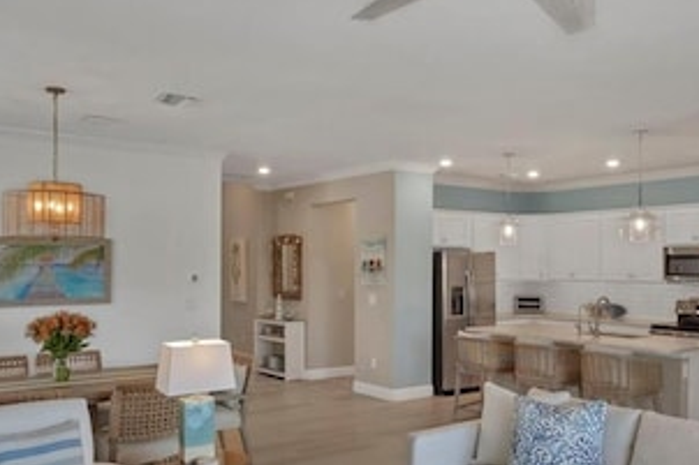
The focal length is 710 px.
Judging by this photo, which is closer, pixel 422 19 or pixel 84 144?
pixel 422 19

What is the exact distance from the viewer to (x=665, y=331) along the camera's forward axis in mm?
7448

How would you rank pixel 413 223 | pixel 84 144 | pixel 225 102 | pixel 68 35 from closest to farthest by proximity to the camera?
pixel 68 35 → pixel 225 102 → pixel 84 144 → pixel 413 223

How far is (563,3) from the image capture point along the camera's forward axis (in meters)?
2.21

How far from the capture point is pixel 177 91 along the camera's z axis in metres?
4.71

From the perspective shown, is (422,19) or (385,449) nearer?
(422,19)

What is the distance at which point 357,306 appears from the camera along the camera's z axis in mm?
8191

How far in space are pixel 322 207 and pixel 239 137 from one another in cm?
314

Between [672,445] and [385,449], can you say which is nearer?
[672,445]

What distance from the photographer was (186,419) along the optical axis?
10.7 feet

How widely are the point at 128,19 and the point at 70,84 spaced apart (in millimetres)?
1405

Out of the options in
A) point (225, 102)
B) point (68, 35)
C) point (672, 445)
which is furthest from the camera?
point (225, 102)

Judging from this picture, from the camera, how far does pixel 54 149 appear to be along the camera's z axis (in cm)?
586

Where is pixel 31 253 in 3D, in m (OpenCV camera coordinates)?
(-2.67, 0.18, 6.19)

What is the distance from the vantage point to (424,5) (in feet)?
10.2

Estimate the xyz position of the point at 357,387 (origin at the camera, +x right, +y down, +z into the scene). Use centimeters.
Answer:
(10, 176, 804)

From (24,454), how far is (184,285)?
394 cm

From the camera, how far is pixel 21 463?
303 cm

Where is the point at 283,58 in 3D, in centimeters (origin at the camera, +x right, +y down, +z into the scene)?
(-35, -93, 393)

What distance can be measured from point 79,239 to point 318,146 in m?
2.27

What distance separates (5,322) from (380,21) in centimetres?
441

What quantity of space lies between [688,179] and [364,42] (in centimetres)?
571

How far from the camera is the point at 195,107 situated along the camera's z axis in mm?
5157
